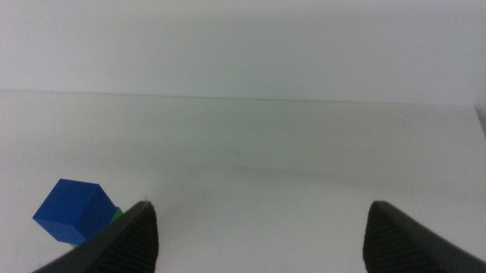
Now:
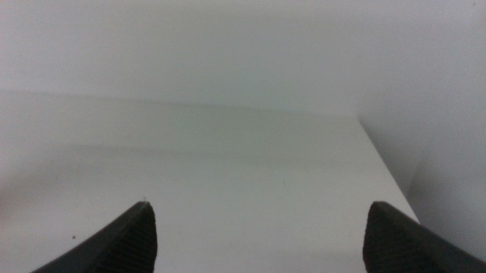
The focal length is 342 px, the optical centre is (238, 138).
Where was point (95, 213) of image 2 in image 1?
[229, 251]
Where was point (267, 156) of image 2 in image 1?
[377, 175]
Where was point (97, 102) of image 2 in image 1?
[205, 103]
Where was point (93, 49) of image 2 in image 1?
[197, 58]
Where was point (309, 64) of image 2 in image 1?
[427, 57]
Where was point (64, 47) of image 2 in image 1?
[170, 58]
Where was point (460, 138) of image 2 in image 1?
out of view
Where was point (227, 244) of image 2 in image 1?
out of view
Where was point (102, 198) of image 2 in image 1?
[232, 233]
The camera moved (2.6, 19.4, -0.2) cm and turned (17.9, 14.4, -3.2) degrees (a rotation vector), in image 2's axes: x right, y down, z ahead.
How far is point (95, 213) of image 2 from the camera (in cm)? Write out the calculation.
Same point in image 1: (229, 251)
Lens distortion: small
Without the rotation = (229, 251) rotated by (-17.9, -14.4, 3.2) degrees = (118, 394)
Parallax in y = 394 - 213 = 181 px
Pixels from centre = 394 - 138 = 256 px
Depth = (focal length * move down - pixels from centre * move ahead) / parallax = (342 * 19.4 - 256 * (-0.2)) / 181 = (6634.8 - (-51.2)) / 181 = 6686 / 181 = 36.9 cm
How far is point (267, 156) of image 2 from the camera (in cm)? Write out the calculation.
Same point in image 1: (377, 175)
Lens distortion: small
Without the rotation = (377, 175) rotated by (-17.9, -14.4, 3.2) degrees = (286, 290)
Parallax in y = 290 - 156 = 134 px
Pixels from centre = 290 - 138 = 152 px
Depth = (focal length * move down - pixels from centre * move ahead) / parallax = (342 * 19.4 - 152 * (-0.2)) / 134 = (6634.8 - (-30.4)) / 134 = 6665.2 / 134 = 49.7 cm
